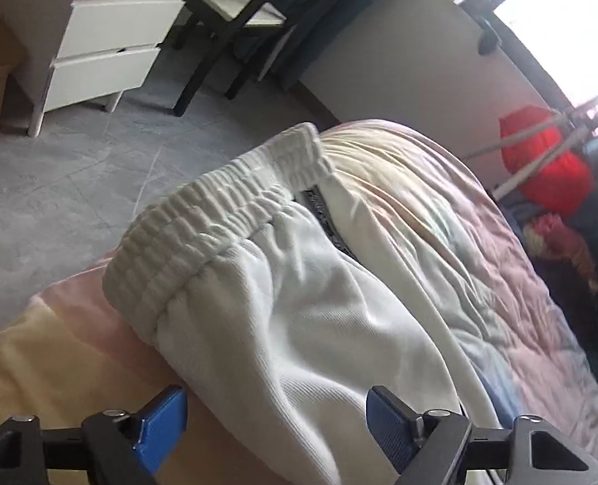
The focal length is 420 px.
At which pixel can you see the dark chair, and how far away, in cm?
(254, 0), 109cm
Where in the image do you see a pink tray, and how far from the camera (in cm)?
I can't answer that: there isn't a pink tray in the photo.
